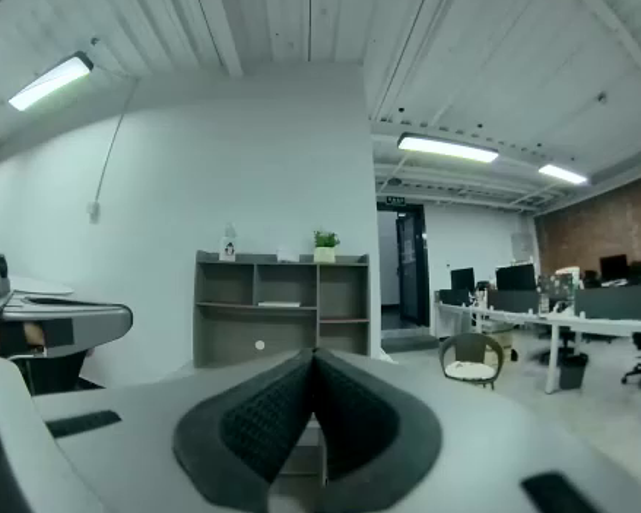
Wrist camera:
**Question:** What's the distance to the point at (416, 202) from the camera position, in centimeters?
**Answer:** Its depth is about 398.6 centimeters.

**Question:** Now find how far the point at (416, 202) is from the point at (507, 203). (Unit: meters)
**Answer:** Just about 2.052 meters.

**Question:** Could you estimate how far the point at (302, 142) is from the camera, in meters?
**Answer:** Roughly 1.262 meters.

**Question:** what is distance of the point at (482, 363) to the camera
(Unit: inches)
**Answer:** It's 62.7 inches away.

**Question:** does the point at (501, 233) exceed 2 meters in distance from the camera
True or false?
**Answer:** True

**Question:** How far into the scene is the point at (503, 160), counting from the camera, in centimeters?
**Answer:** It's about 228.2 centimeters away.

